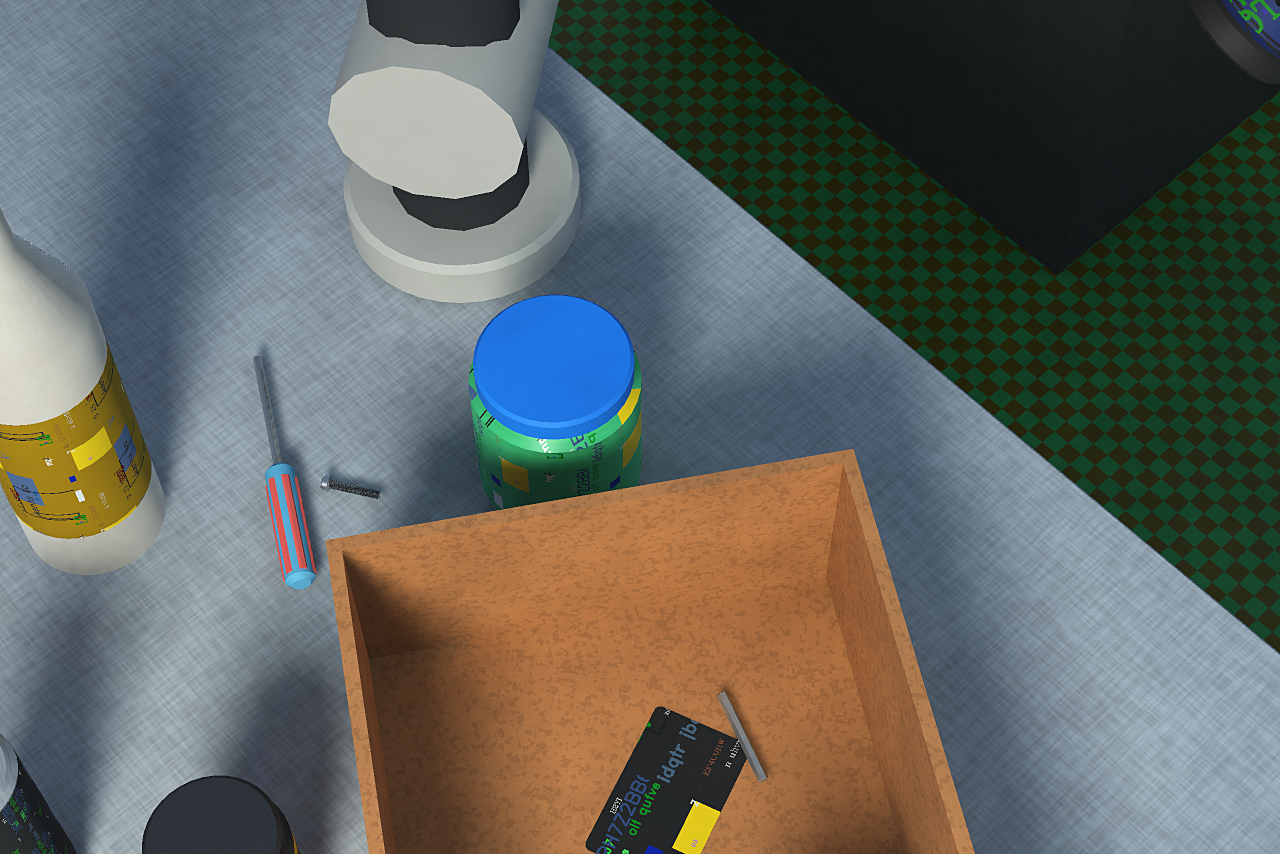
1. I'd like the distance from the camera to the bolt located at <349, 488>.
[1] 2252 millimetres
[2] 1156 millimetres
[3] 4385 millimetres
[2] 1156 millimetres
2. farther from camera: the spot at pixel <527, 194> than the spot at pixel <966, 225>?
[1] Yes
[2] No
[2] No
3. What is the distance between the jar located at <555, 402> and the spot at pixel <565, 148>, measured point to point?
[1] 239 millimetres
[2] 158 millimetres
[1] 239 millimetres
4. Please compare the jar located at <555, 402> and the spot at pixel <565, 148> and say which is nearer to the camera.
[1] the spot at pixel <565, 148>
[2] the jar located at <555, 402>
[2] the jar located at <555, 402>
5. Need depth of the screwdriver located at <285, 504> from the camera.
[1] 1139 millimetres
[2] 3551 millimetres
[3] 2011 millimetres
[1] 1139 millimetres
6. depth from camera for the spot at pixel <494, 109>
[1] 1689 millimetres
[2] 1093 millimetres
[2] 1093 millimetres
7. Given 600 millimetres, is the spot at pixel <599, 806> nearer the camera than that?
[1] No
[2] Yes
[1] No
